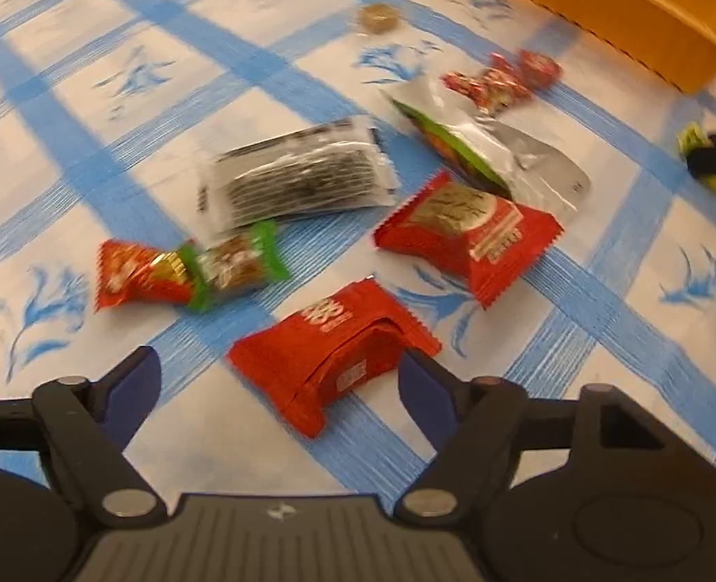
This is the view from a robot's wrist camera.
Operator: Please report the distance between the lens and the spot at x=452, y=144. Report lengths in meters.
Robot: 0.237
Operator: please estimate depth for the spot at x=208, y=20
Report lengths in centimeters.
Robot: 31.0
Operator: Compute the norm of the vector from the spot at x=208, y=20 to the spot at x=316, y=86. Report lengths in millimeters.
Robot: 109
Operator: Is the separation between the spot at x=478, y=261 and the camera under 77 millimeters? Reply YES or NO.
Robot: NO
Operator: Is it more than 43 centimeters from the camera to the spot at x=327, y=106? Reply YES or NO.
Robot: NO
